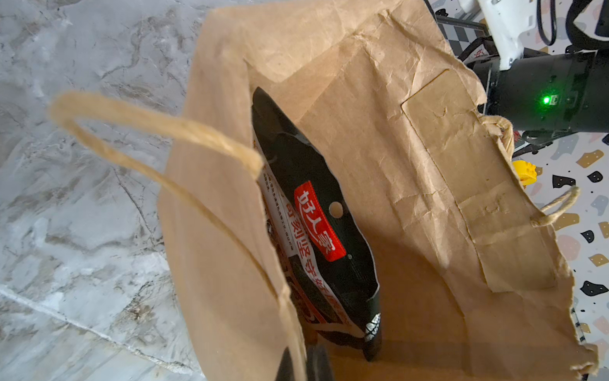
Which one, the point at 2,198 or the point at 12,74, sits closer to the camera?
the point at 2,198

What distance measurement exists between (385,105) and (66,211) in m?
0.354

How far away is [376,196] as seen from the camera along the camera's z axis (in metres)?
0.231

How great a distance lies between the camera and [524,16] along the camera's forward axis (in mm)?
228

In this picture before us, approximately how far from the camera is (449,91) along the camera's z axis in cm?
18.9

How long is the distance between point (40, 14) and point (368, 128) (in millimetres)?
438

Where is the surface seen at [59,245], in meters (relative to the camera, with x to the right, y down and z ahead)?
(-0.268, 0.057, 0.284)

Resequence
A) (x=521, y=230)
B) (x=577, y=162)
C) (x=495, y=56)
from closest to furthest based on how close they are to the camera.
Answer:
(x=521, y=230) < (x=495, y=56) < (x=577, y=162)

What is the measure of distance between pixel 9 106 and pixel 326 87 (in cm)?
36.5

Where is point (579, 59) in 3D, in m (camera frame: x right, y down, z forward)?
(0.206, -0.092, 0.201)

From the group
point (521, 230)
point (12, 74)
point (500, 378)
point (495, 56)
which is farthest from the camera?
point (12, 74)

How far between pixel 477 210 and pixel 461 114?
6.8 centimetres

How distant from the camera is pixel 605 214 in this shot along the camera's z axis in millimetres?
551

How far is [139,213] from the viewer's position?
1.056 ft

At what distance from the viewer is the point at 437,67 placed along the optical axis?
7.27 inches

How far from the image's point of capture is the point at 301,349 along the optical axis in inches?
3.01

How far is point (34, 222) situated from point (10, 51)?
198mm

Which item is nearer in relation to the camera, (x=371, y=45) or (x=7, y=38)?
(x=371, y=45)

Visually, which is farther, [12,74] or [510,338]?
[12,74]

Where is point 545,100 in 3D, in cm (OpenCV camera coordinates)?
(19.3, -6.7, 21.3)

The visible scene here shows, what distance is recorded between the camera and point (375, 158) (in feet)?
0.741

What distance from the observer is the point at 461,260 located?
0.687ft

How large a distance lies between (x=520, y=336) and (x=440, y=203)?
10.1 cm
